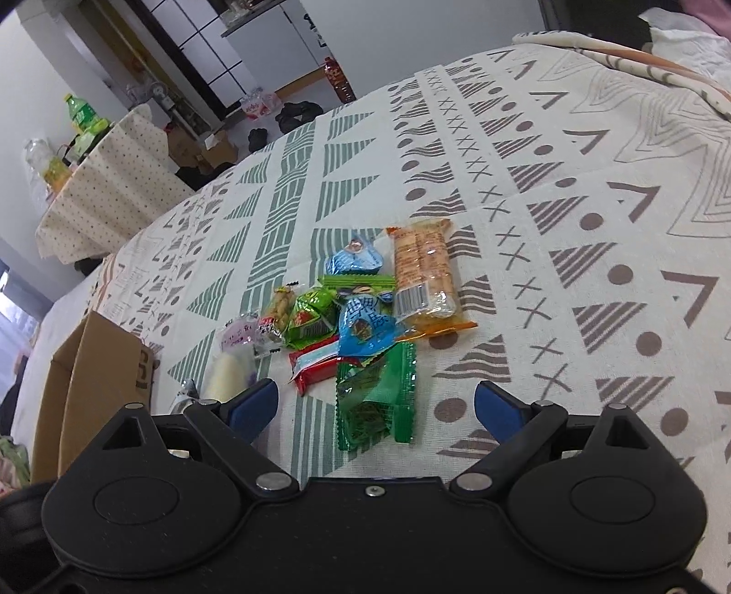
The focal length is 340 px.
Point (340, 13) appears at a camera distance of 97.9 cm.
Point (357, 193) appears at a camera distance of 32.9 cm.
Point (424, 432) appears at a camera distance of 17.5 cm.
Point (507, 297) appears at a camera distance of 20.2 cm.
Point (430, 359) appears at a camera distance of 20.1 cm.
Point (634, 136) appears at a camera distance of 20.0 cm.
